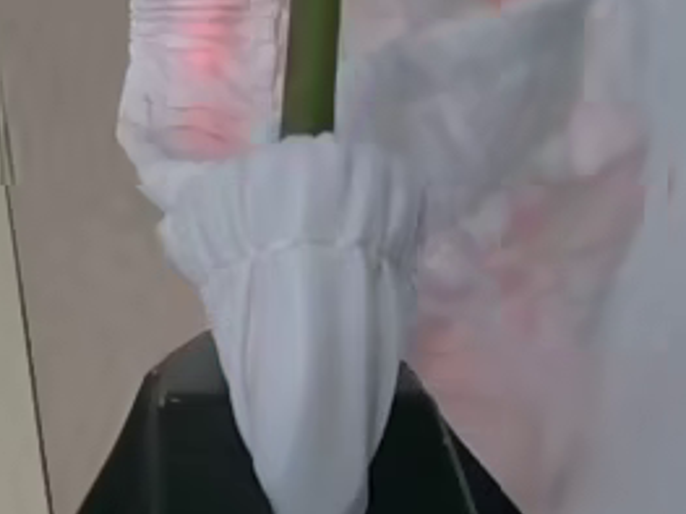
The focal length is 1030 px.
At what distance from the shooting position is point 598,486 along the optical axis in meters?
0.235

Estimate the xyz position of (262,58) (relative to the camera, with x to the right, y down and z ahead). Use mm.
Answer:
(-9, -22, 117)

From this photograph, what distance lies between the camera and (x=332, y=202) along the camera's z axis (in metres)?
0.074

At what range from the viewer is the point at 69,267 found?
33.5cm

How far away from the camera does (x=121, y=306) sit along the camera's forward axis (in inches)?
12.55

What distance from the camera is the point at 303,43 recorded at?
0.334ft

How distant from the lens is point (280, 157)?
76 mm

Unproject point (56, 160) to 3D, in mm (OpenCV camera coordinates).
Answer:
(-102, -35, 359)

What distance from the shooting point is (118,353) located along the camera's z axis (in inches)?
12.23

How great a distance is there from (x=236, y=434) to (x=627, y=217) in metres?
0.180

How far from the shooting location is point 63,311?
32.8 cm

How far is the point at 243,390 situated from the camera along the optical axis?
0.070 m

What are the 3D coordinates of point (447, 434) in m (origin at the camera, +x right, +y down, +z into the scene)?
(0.007, 0.012, 0.072)
